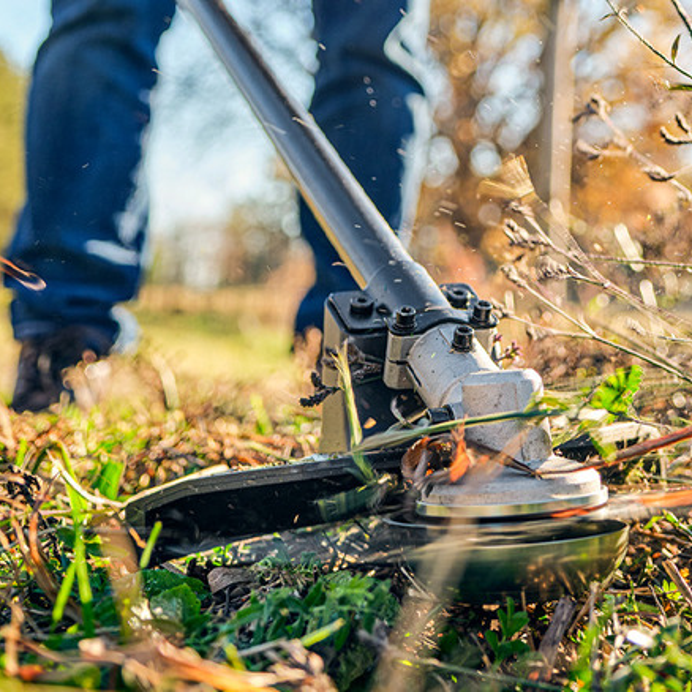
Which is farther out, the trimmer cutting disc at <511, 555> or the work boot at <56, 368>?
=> The work boot.
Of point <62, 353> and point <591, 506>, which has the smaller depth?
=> Point <591, 506>.
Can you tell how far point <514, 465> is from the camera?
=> Approx. 58.6 cm.
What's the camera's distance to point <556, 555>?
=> Approx. 55.3 cm.
